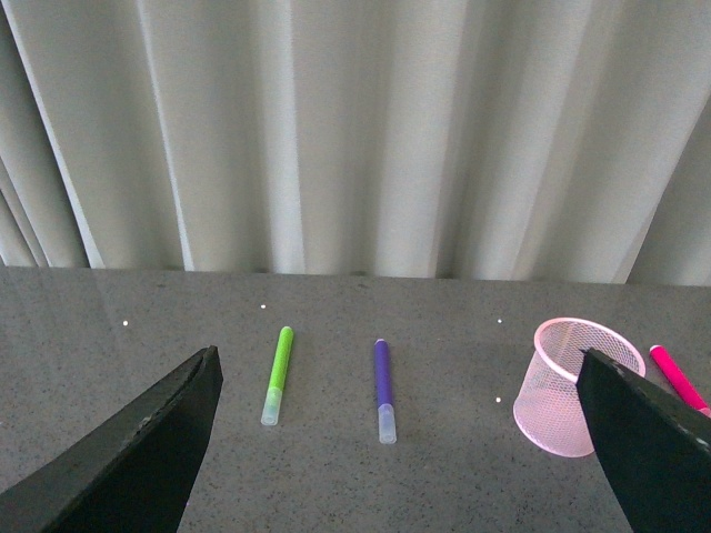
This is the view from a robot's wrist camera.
I'd like the distance from the camera to the purple pen at pixel (383, 389). [cm] Reply in plain English.
Answer: The depth of the purple pen at pixel (383, 389) is 45.6 cm.
I'd like the distance from the camera to the point at (36, 144). [cm] Reply in plain English.
Answer: The depth of the point at (36, 144) is 55.7 cm.
I'd like the distance from the camera to the point at (518, 486). [cm] Reply in plain English.
Answer: The depth of the point at (518, 486) is 38.0 cm.
I'd like the distance from the camera to the point at (133, 212). [cm] Reply in plain English.
Answer: The depth of the point at (133, 212) is 62.9 cm.
